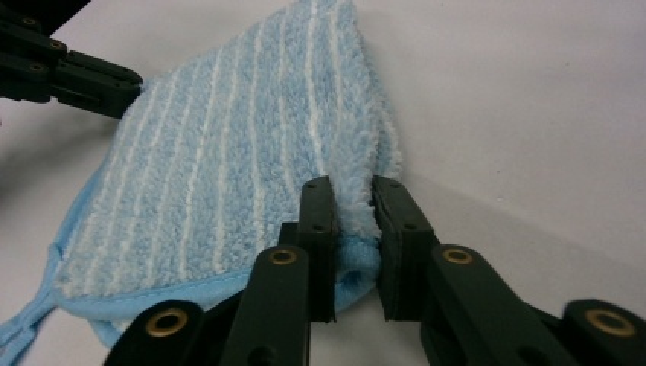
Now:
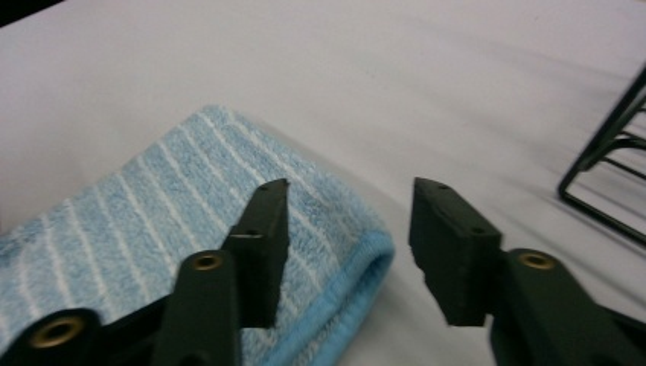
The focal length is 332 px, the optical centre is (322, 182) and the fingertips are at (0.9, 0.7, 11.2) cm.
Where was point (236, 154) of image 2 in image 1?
[310, 55]
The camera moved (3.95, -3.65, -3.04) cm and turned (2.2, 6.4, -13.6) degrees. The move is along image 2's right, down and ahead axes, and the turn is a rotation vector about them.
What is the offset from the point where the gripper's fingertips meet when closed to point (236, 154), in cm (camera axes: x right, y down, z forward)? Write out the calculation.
Match in image 1: (310, 55)
Lens distortion: small
Without the rotation = (310, 55) rotated by (-2.2, -6.4, 13.6) degrees = (302, 65)
Shift in y = 65 - 154 = -89 px
Pixels from centre = 65 - 182 = -117 px
Depth = (focal length * move down - pixels from centre * move ahead) / shift = (332 * (-3.65) - (-117) * (-3.04)) / (-89) = (-1211.8 - 355.68) / (-89) = -1567.48 / (-89) = 17.6 cm
Right of the camera = (x - centre x) * depth / focal length = (236 - 322) * 17.6 / 332 = -4.6 cm
Down from the camera = (y - centre y) * depth / focal length = (154 - 182) * 17.6 / 332 = -1.5 cm
From the fingertips = (right, down, depth) - fingertips = (-4.6, -1.5, 17.6) - (0.9, 0.7, 11.2) = (-5.5, -2.2, 6.4) cm
Is that point where the fingertips would close? no
